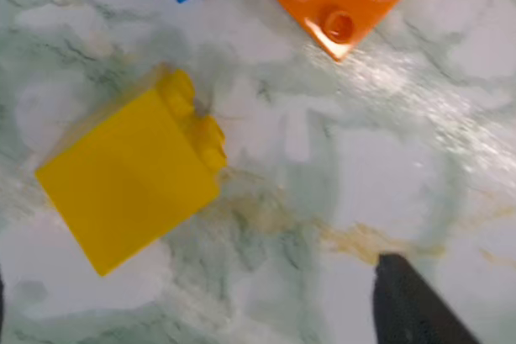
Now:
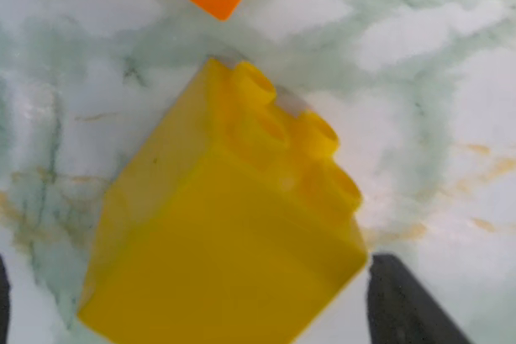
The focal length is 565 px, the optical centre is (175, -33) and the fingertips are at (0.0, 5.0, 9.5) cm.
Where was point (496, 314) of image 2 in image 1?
[491, 333]
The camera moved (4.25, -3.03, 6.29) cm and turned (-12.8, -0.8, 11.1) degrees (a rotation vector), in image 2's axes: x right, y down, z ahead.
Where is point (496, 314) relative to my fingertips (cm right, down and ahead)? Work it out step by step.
Match in image 1: (491, 333)
Lens distortion: small
Without the rotation = (491, 333) rotated by (12.8, 0.8, -11.1) degrees = (518, 118)
Disparity in y = 118 - 314 = -196 px
Pixels from centre = 118 - (-33) = 151 px
Depth = (focal length × move down - pixels from centre × move ahead) / disparity = (565 × (-3.03) - 151 × 6.29) / (-196) = (-1711.95 - 949.79) / (-196) = -2661.74 / (-196) = 13.6 cm
Right of the camera ≈ 7.7 cm
Down from the camera ≈ 7.9 cm
From the fingertips = (right, down, depth) - fingertips = (7.7, 7.9, 13.6) - (0.0, 5.0, 9.5) = (7.7, 2.9, 4.1) cm
Is that point where the fingertips would close? no
